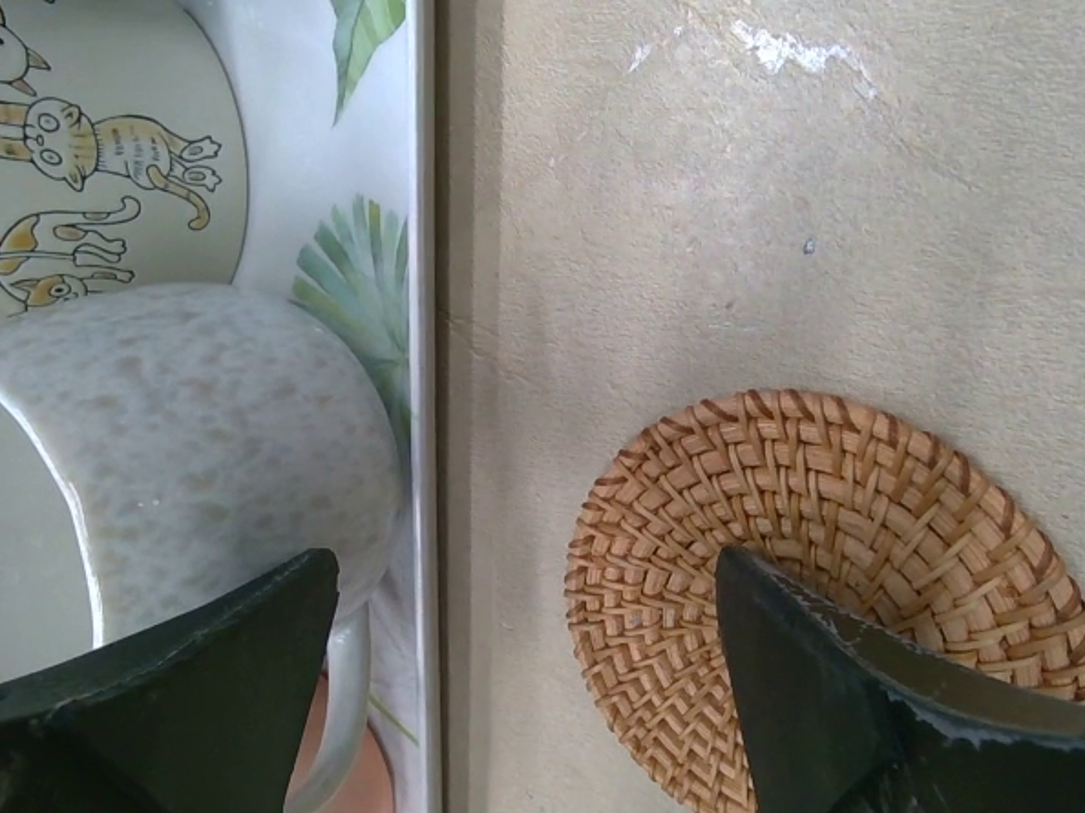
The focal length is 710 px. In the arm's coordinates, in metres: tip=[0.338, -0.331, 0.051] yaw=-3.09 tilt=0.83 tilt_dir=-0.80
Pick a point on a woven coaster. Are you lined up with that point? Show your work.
Woven coaster: pixel (853, 497)
Where the gripper would land if lowered vertically: (597, 525)
Gap right in the image ≈ 0.057 m
Gap up in the image ≈ 0.017 m
Image right, in the arm's axes = (cos(yaw), sin(yaw)) = (cos(-3.09), sin(-3.09)) = (-0.999, -0.052)
Image up, in the arm's axes = (-sin(yaw), cos(yaw)) = (0.052, -0.999)
Move = gap right × image right + gap up × image up = 0.057 × (-0.999, -0.052) + 0.017 × (0.052, -0.999) = (-0.056, -0.020) m
New position = tip + move = (0.338, -0.331) + (-0.056, -0.020) = (0.282, -0.351) m
Length of the move = √((-0.056)² + (-0.020)²) = 0.059 m
Lined up (within 0.02 m)? 0.059 ≥ 0.02, so no
